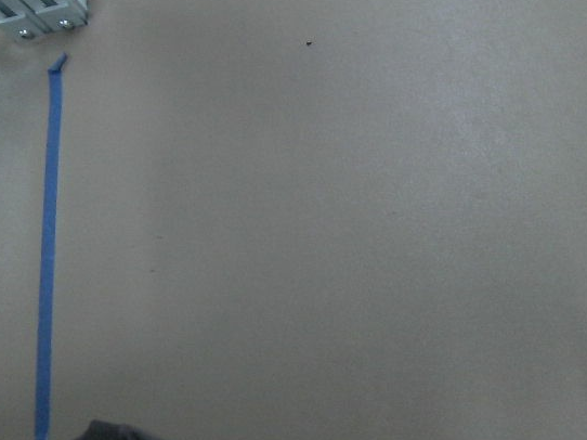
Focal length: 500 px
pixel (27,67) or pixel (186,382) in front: pixel (186,382)
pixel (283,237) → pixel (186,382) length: 10.0 centimetres
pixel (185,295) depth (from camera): 30.2 centimetres
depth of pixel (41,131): 35.9 centimetres
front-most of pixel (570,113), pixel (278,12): pixel (570,113)
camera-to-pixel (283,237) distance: 29.8 centimetres
